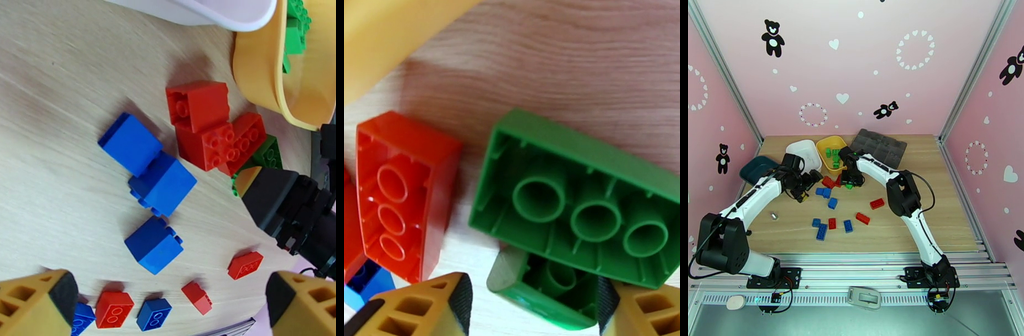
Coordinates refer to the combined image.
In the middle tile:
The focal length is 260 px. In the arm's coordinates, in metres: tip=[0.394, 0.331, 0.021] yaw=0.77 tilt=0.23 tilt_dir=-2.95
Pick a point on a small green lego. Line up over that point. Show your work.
Small green lego: at (546, 289)
Going straight down, the gripper lands at: (536, 284)
Gap right in the image ≈ 0.006 m
Gap up in the image ≈ 0.010 m
Image right, in the arm's axes = (cos(yaw), sin(yaw)) = (cos(0.77), sin(0.77)) = (0.718, 0.696)
Image up, in the arm's axes = (-sin(yaw), cos(yaw)) = (-0.696, 0.718)
Move = gap right × image right + gap up × image up = 0.006 × (0.718, 0.696) + 0.010 × (-0.696, 0.718) = (-0.003, 0.011) m
New position = tip + move = (0.394, 0.331) + (-0.003, 0.011) = (0.391, 0.342) m
Distance to move = √((-0.003)² + 0.011²) = 0.011 m
Already lined up (within 0.02 m)? 0.011 < 0.02, so yes
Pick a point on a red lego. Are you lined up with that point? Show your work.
Red lego: at (402, 194)
Going straight down, the gripper lands at: (536, 284)
Gap right in the image ≈ -0.042 m
Gap up in the image ≈ 0.040 m
Image right, in the arm's axes = (cos(yaw), sin(yaw)) = (cos(0.77), sin(0.77)) = (0.718, 0.696)
Image up, in the arm's axes = (-sin(yaw), cos(yaw)) = (-0.696, 0.718)
Move = gap right × image right + gap up × image up = -0.042 × (0.718, 0.696) + 0.040 × (-0.696, 0.718) = (-0.058, -0.001) m
New position = tip + move = (0.394, 0.331) + (-0.058, -0.001) = (0.336, 0.330) m
Distance to move = √((-0.058)² + (-0.001)²) = 0.058 m
Lined up (within 0.02 m)? 0.058 ≥ 0.02, so no
